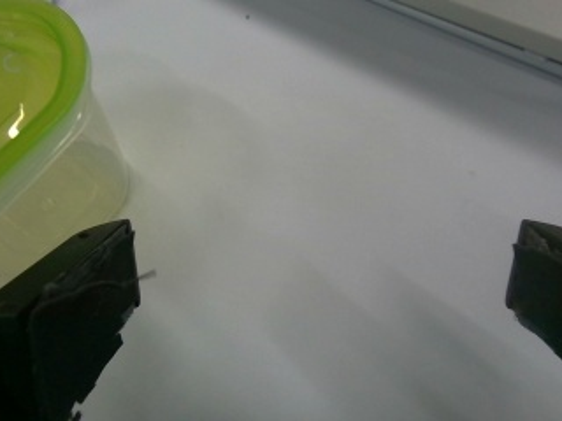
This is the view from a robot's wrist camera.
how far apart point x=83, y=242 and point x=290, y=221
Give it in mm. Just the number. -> 84
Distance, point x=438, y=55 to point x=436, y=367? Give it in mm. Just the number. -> 141
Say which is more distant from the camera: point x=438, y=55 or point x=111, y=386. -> point x=438, y=55
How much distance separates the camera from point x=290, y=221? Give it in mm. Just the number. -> 149
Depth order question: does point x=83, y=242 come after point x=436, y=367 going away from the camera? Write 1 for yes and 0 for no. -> 0
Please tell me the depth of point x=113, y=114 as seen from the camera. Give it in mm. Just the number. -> 192
